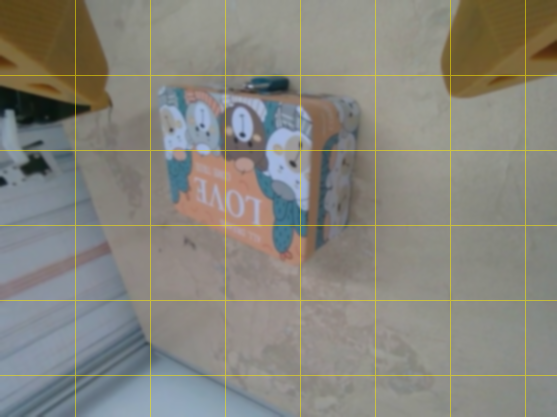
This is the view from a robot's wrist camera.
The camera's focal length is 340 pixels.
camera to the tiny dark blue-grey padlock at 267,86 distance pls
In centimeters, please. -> 28.8
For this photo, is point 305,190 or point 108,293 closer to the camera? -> point 305,190
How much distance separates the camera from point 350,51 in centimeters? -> 26.3
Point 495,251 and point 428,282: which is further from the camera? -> point 428,282
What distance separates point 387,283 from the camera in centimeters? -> 31.6
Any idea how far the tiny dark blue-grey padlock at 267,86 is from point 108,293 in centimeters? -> 70.9
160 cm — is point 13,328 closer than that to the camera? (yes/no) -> yes
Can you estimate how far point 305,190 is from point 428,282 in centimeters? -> 14.0
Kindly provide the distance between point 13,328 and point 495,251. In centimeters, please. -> 82.7
